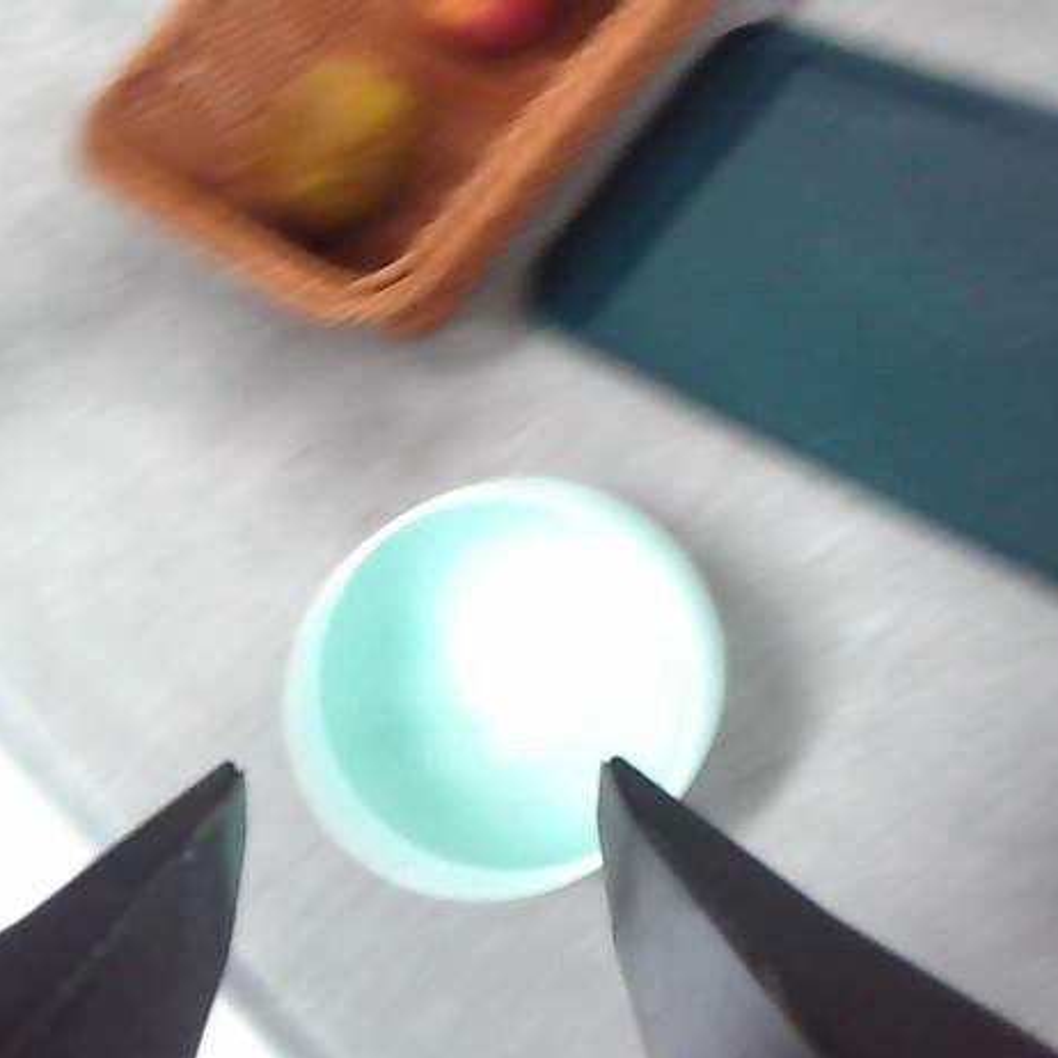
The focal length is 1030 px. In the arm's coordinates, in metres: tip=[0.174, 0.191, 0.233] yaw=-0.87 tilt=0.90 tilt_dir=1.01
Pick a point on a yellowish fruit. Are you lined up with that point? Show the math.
Yellowish fruit: at (333, 138)
Going straight down, the gripper lands at: (668, 967)
Offset right in the image ≈ -0.088 m
Offset up in the image ≈ 0.288 m
Image right, in the arm's axes = (cos(yaw), sin(yaw)) = (cos(-0.87), sin(-0.87)) = (0.645, -0.764)
Image up, in the arm's axes = (-sin(yaw), cos(yaw)) = (0.764, 0.645)
Move = offset right * image right + offset up * image up = -0.088 * (0.645, -0.764) + 0.288 * (0.764, 0.645) = (0.163, 0.253) m
Target = tip + move = (0.174, 0.191) + (0.163, 0.253) = (0.337, 0.444) m
Distance to move = sqrt(0.163^2 + 0.253^2) = 0.301 m
Lined up (within 0.02 m)? 0.301 >= 0.02, so no
